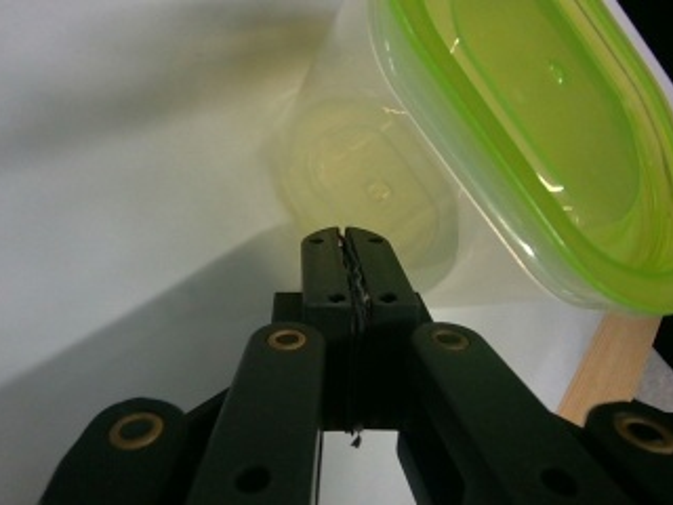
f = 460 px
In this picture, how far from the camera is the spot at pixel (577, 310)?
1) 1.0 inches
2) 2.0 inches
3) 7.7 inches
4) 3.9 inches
3)

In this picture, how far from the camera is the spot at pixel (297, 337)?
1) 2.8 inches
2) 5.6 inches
1)

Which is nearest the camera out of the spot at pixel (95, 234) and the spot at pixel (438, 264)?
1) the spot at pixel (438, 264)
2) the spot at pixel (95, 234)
2)

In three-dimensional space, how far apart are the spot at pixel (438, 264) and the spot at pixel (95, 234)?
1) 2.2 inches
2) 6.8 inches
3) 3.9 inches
3)

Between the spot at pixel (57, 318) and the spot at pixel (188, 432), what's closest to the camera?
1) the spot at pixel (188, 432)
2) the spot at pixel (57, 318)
1)

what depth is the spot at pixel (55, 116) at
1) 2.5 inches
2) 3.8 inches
2)

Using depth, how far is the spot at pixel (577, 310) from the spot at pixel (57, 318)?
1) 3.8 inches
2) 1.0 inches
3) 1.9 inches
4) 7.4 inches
4)

